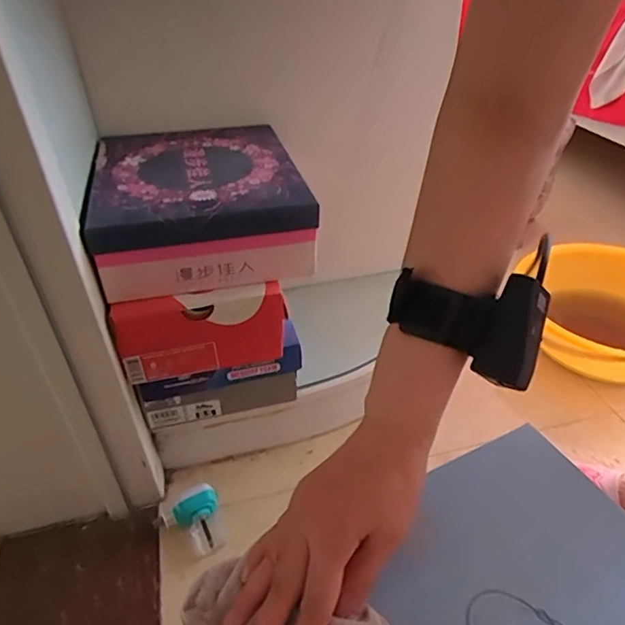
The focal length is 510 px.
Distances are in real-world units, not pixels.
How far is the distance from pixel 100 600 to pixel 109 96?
2.257ft

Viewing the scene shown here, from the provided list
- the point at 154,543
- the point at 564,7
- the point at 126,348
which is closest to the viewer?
the point at 564,7

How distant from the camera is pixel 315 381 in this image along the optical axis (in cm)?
81.1

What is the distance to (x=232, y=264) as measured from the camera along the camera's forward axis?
0.61m

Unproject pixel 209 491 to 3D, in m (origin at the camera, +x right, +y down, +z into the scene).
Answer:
(-0.151, 0.262, 0.744)

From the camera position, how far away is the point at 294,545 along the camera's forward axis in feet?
1.04

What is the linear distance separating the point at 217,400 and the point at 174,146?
0.37 metres

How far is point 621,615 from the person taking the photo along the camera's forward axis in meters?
0.36

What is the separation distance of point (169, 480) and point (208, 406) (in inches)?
6.52

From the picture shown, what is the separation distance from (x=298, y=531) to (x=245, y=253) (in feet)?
1.20

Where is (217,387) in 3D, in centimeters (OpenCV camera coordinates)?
(-13.5, 10.6, 71.8)

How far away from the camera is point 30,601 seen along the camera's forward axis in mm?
658

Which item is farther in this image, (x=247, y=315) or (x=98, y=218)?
(x=247, y=315)

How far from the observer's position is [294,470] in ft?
2.67

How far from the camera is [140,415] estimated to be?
0.72 metres

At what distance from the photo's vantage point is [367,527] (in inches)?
12.35

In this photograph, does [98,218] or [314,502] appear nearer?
[314,502]

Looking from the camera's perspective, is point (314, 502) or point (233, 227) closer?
point (314, 502)

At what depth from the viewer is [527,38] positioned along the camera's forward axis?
0.29 m

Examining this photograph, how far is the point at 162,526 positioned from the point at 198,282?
36.3 cm

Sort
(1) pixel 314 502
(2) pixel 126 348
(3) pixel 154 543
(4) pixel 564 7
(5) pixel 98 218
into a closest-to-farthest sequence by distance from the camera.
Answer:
1. (4) pixel 564 7
2. (1) pixel 314 502
3. (5) pixel 98 218
4. (2) pixel 126 348
5. (3) pixel 154 543

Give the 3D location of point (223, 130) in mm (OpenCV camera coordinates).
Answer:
(-141, -287, 801)

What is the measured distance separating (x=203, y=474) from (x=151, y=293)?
34.7 cm
